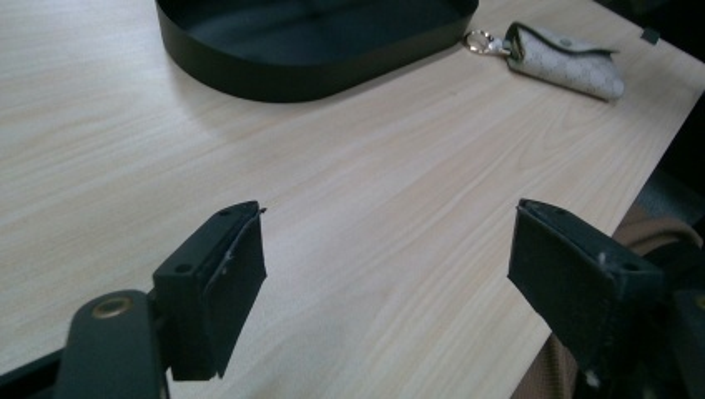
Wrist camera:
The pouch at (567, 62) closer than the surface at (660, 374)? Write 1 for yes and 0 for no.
0
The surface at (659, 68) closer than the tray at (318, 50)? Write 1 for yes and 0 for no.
0
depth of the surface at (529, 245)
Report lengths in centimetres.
Its depth is about 9.0 centimetres.
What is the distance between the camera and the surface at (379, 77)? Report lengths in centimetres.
About 27.7 centimetres from the camera.
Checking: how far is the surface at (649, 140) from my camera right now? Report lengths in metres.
About 0.317 metres.
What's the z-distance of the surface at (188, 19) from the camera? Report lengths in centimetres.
The camera is 26.3 centimetres from the surface at (188, 19).
